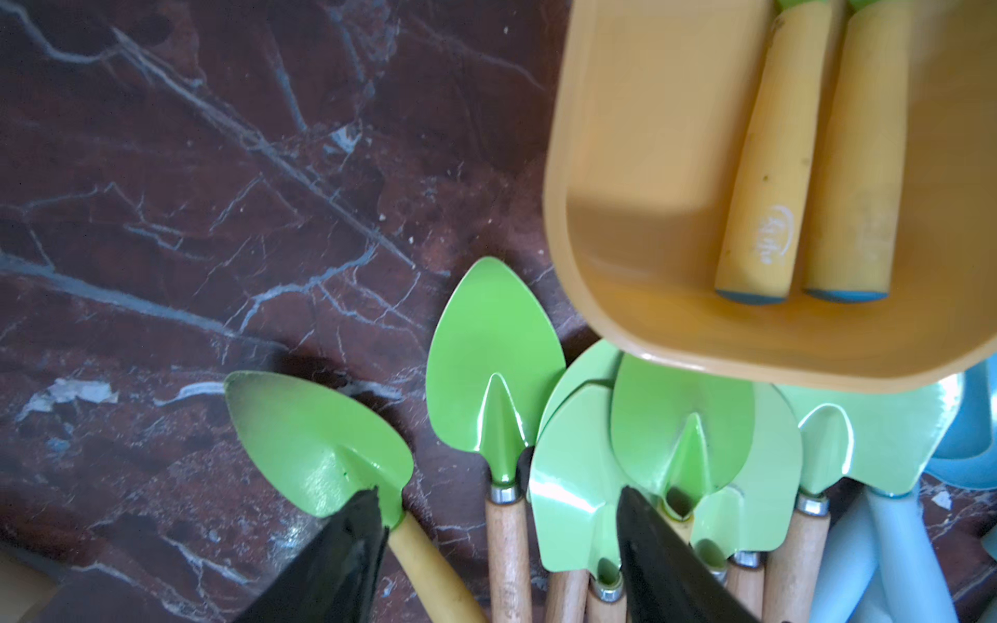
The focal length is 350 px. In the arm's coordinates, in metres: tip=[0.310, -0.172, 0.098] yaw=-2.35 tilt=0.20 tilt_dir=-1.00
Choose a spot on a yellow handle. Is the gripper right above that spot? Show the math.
Yellow handle: at (448, 602)
Where the gripper would land: (489, 370)
Offset right in the picture: about -0.025 m
Offset up in the picture: about -0.126 m
Picture right, in the arm's axes = (cos(yaw), sin(yaw)) = (cos(-2.35), sin(-2.35)) = (-0.703, -0.711)
Picture up, in the arm's axes = (-sin(yaw), cos(yaw)) = (0.711, -0.703)
Move = offset right * picture right + offset up * picture up = -0.025 * (-0.703, -0.711) + (-0.126) * (0.711, -0.703) = (-0.072, 0.106) m
New position = tip + move = (0.310, -0.172) + (-0.072, 0.106) = (0.238, -0.066) m
Length of the move = sqrt((-0.072)^2 + 0.106^2) = 0.128 m
Lined up (within 0.02 m)? 0.128 >= 0.02, so no
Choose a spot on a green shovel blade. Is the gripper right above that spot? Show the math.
Green shovel blade: at (320, 444)
Where the gripper would land: (489, 370)
Offset right in the picture: about -0.089 m
Offset up in the picture: about -0.039 m
Picture right, in the arm's axes = (cos(yaw), sin(yaw)) = (cos(-2.35), sin(-2.35)) = (-0.703, -0.711)
Picture up, in the arm's axes = (-sin(yaw), cos(yaw)) = (0.711, -0.703)
Move = offset right * picture right + offset up * picture up = -0.089 * (-0.703, -0.711) + (-0.039) * (0.711, -0.703) = (0.035, 0.091) m
New position = tip + move = (0.310, -0.172) + (0.035, 0.091) = (0.345, -0.081) m
Length of the move = sqrt(0.035^2 + 0.091^2) = 0.097 m
Lined up (within 0.02 m)? 0.097 >= 0.02, so no
